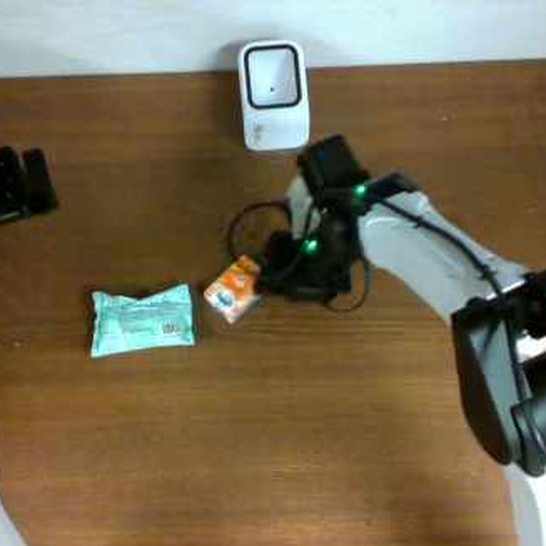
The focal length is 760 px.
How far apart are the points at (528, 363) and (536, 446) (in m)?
0.063
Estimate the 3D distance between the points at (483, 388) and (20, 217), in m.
0.471
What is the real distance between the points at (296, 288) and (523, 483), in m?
0.349
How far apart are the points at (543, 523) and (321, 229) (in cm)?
37.7
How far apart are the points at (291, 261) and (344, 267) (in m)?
0.063
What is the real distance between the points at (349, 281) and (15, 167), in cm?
38.6
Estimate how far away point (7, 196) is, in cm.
73.6
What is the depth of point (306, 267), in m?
0.844
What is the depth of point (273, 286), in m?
0.862
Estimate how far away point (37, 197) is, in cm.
75.4
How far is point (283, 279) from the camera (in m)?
0.838
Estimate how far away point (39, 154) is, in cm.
76.6
